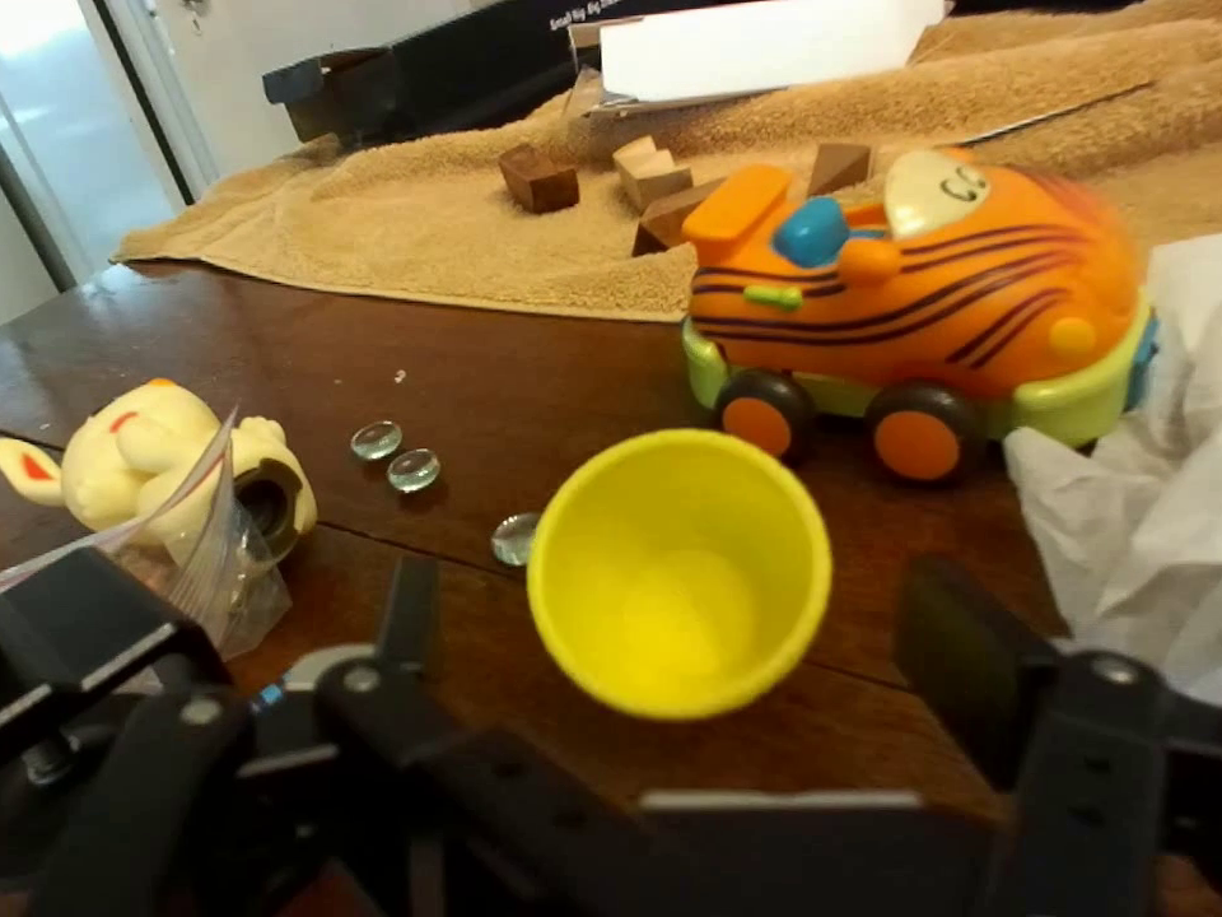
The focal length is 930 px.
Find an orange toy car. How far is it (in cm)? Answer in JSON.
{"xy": [934, 313], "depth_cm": 23.1}
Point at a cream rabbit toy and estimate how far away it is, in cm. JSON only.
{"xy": [136, 443], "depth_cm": 27.4}
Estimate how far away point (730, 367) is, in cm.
28.6
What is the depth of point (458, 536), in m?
0.284
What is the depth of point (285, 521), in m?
0.275
